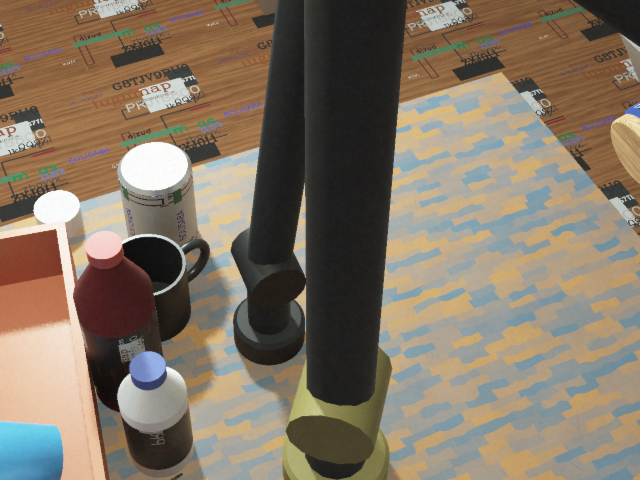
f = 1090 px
The direct distance between the surface at x=489, y=447 and the surface at x=567, y=46 works out to 151.6 centimetres.
The vector from the cap at x=59, y=210 to the bottle at x=114, y=314 has a length of 27.6 centimetres.
Of the surface at x=326, y=294 and the cap at x=59, y=210, the camera is closer to the surface at x=326, y=294.
Comparing the bottle at x=114, y=314 with the can at x=158, y=192, the object at greater depth is the can.
The estimated distance from the can at x=158, y=192 to the surface at x=248, y=421 is 23.9 centimetres.
